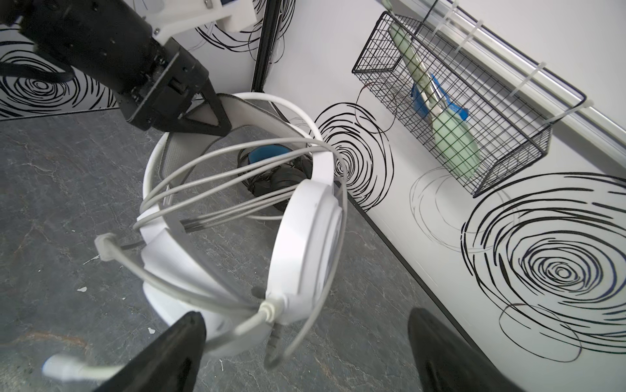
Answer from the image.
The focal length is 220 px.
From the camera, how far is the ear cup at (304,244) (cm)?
12.4 cm.

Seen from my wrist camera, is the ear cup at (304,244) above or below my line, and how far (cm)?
Up by 0.8 cm.

